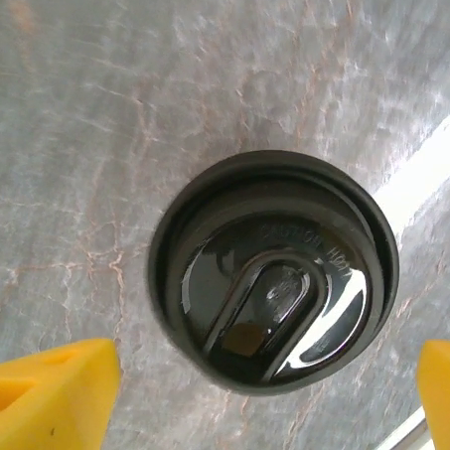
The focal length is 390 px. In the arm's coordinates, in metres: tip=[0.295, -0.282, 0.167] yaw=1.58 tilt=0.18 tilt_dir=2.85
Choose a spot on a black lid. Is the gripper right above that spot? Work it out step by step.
Black lid: pixel (273, 270)
Spot straight below the gripper: (261, 291)
Offset right in the picture ≈ 0.004 m
Offset up in the picture ≈ 0.007 m
Picture right, in the arm's axes = (cos(yaw), sin(yaw)) = (cos(1.58), sin(1.58)) = (-0.009, 1.000)
Picture up, in the arm's axes = (-sin(yaw), cos(yaw)) = (-1.000, -0.009)
Move = offset right · picture right + offset up · picture up = 0.004 · (-0.009, 1.000) + 0.007 · (-1.000, -0.009) = (-0.007, 0.004) m
Target = tip + move = (0.295, -0.282) + (-0.007, 0.004) = (0.288, -0.278) m
Length of the move = √((-0.007)² + 0.004²) = 0.008 m
Lined up (within 0.02 m)? 0.008 < 0.02, so yes
